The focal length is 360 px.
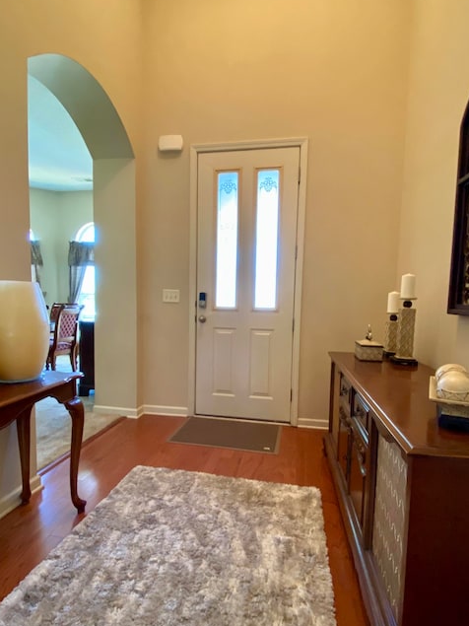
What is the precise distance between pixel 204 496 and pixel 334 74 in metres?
3.17

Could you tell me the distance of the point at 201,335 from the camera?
3162 mm

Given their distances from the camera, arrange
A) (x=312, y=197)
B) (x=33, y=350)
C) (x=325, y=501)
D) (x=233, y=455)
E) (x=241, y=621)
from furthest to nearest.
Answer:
(x=312, y=197), (x=233, y=455), (x=325, y=501), (x=33, y=350), (x=241, y=621)

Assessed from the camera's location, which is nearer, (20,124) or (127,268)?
(20,124)

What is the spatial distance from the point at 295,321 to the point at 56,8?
2.52m

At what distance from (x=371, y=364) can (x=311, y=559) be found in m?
0.99

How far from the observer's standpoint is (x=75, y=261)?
688cm

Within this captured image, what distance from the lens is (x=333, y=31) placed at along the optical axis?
9.39ft

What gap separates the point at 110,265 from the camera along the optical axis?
3157 millimetres

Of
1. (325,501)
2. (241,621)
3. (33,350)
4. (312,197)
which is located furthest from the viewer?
(312,197)

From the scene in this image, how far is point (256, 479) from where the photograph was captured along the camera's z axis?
6.94 ft

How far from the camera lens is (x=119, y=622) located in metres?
1.15

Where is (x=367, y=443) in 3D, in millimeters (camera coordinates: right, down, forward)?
(516, 509, 1366)

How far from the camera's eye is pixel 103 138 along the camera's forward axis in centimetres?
296

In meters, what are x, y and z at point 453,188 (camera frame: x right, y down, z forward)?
(1.16, -0.65, 1.91)

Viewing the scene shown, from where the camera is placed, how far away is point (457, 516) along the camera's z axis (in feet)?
2.82

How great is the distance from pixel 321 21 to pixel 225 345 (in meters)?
2.68

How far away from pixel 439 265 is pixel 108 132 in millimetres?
2616

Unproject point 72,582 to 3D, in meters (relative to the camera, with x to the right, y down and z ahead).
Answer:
(-0.61, 1.02, 1.31)

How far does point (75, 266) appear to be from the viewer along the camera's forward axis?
6904 millimetres

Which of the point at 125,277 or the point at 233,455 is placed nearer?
the point at 233,455

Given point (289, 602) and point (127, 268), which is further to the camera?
point (127, 268)

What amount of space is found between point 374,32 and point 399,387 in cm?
284
